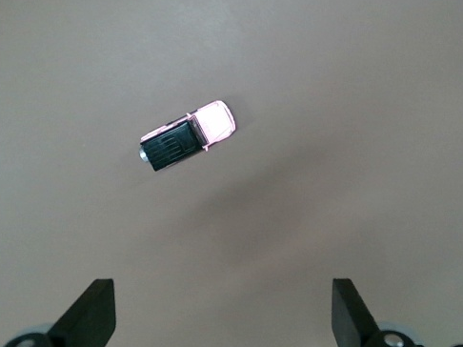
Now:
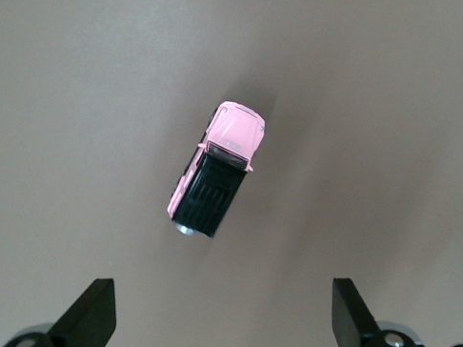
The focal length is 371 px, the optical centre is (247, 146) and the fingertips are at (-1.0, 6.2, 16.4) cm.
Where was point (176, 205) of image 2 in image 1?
[149, 138]
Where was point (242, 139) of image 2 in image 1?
[213, 129]
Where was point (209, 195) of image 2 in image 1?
[171, 145]
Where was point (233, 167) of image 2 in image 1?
[197, 140]
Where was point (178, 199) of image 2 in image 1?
[152, 135]
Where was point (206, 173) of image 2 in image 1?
[179, 132]
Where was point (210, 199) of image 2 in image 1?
[170, 148]
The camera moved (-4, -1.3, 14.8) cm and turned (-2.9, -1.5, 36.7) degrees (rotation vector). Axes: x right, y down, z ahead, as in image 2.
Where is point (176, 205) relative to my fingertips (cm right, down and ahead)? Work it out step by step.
Match in image 1: (149, 138)
Lens distortion: small
Corrected for the turn = (149, 138) rotated by (2.9, 1.5, -36.7) degrees = (168, 177)
Disparity in y = 177 - 205 = -28 px
Pixels from centre = 177 - 146 = 31 px
Depth = (focal length * move down - pixels from centre * move ahead) / disparity = (371 * (-1.3) - 31 * 14.8) / (-28) = (-482.3 - 458.8) / (-28) = -941.1 / (-28) = 33.6 cm
Right of the camera = (x - centre x) * depth / focal length = (176 - 247) * 33.6 / 371 = -6.4 cm
Down from the camera = (y - centre y) * depth / focal length = (205 - 146) * 33.6 / 371 = 5.3 cm
Offset = (right, down, depth) - fingertips = (-6.4, 5.3, 33.6) - (-1.0, 6.2, 16.4) = (-5.4, -0.9, 17.2) cm
If I closed now, would that point be between the fingertips? no
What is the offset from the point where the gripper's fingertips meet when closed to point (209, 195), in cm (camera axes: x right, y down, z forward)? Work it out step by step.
Match in image 1: (171, 145)
Lens distortion: small
Corrected for the turn = (171, 145) rotated by (2.9, 1.5, -36.7) degrees = (189, 170)
Disparity in y = 170 - 195 = -25 px
Pixels from centre = 170 - 146 = 24 px
Depth = (focal length * move down - pixels from centre * move ahead) / disparity = (371 * (-1.3) - 24 * 14.8) / (-25) = (-482.3 - 355.2) / (-25) = -837.5 / (-25) = 33.5 cm
Right of the camera = (x - centre x) * depth / focal length = (209 - 247) * 33.5 / 371 = -3.4 cm
Down from the camera = (y - centre y) * depth / focal length = (195 - 146) * 33.5 / 371 = 4.4 cm
Offset = (right, down, depth) - fingertips = (-3.4, 4.4, 33.5) - (-1.0, 6.2, 16.4) = (-2.4, -1.8, 17.1) cm
If I closed now, would that point be between the fingertips? no
